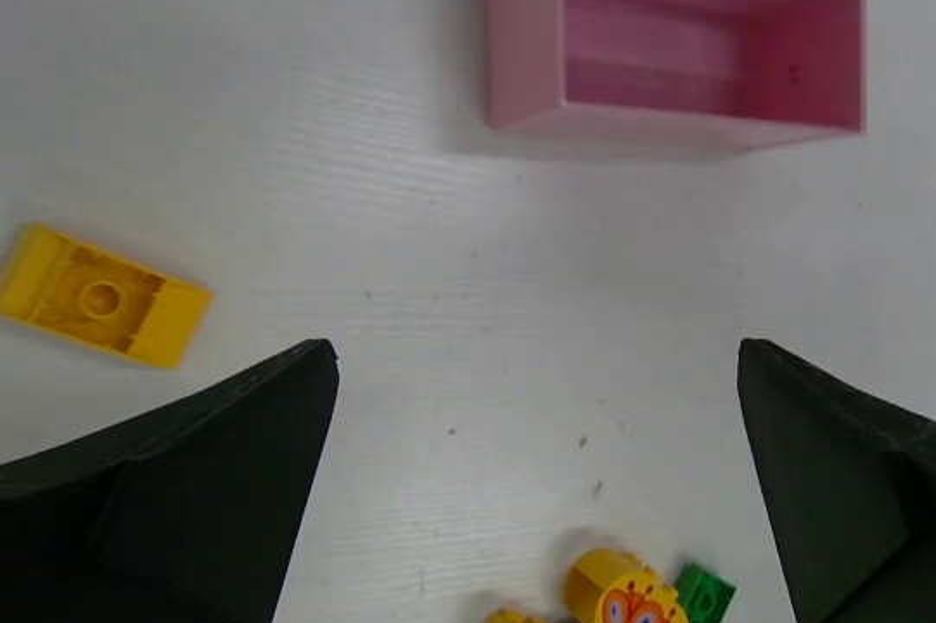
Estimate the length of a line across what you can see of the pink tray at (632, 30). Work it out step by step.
Physical size ≈ 17.7 cm
Edges: (491, 15), (862, 43)
Size in the image = √((862 - 491)² + (43 - 15)²) = 372 px
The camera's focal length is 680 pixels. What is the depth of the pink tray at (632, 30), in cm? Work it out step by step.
Depth = focal length · physical size / size in the image = 680 · 17.7 / 372 = 32.4 cm
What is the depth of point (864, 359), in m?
0.44
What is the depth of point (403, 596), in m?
0.30
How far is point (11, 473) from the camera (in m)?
0.08
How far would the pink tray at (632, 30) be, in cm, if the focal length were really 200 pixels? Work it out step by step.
Depth = focal length · physical size / size in the image = 200 · 17.7 / 372 = 9.5 cm
